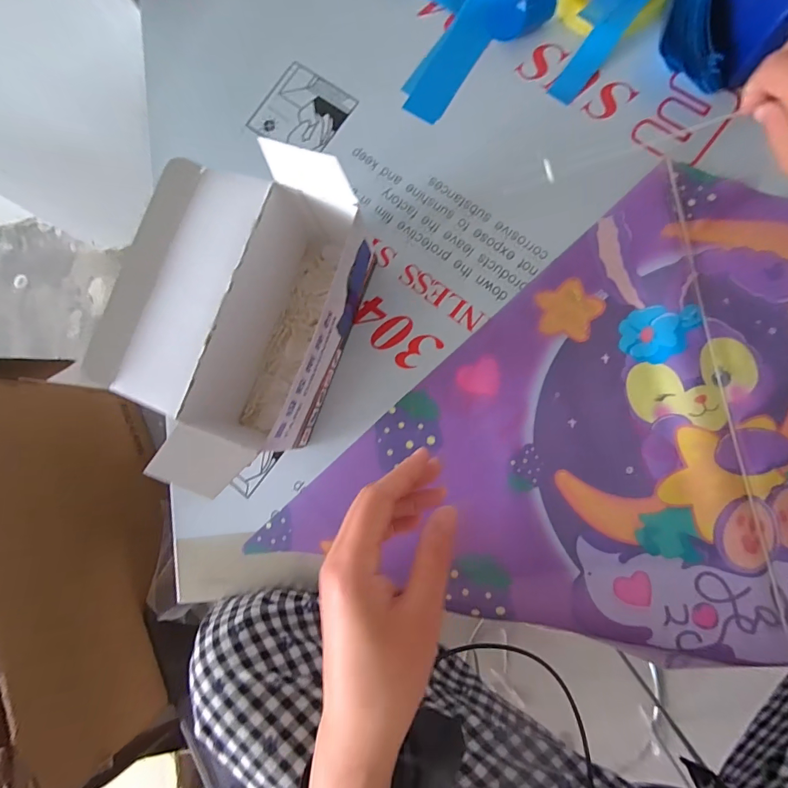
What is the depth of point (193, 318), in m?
0.320
